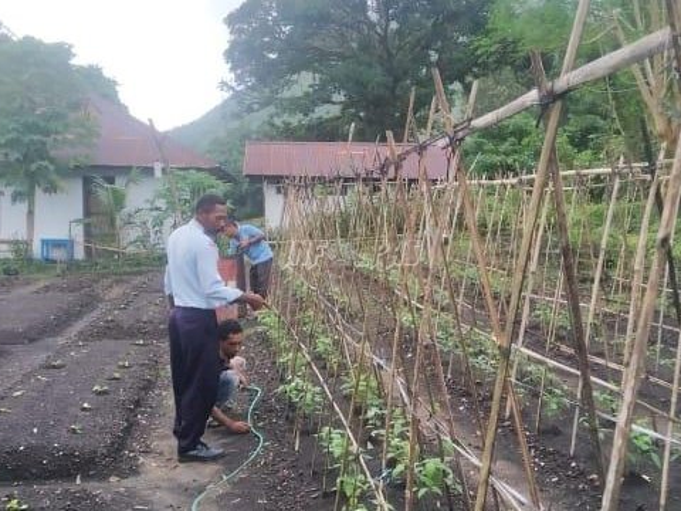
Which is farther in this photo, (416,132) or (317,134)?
(317,134)

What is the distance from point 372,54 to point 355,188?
837 inches

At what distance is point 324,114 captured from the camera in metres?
28.9

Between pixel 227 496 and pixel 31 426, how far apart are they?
1.86 metres

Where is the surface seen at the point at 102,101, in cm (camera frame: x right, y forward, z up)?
(-798, 2680, 517)

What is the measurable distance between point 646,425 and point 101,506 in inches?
131

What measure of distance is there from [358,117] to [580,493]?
23.3 meters

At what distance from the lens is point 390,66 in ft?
87.7

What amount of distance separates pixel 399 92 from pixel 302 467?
22.6 metres

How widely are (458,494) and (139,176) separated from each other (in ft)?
57.8

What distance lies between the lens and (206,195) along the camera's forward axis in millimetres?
5074

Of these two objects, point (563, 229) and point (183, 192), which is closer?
point (563, 229)

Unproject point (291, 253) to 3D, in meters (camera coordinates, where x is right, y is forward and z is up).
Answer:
(-0.51, 8.29, 0.02)

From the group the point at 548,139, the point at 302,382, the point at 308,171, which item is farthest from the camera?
the point at 308,171

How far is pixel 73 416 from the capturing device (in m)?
5.93

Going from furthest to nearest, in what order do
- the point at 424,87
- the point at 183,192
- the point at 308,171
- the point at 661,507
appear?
the point at 424,87
the point at 183,192
the point at 308,171
the point at 661,507

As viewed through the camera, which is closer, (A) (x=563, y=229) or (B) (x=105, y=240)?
(A) (x=563, y=229)

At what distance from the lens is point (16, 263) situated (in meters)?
19.4

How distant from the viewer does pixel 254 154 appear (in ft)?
71.9

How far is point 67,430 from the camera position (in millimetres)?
5557

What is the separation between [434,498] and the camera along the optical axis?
4205mm

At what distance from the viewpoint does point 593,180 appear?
9.55 metres

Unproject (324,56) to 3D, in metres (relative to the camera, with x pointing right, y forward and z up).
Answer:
(-0.56, 27.53, 6.90)
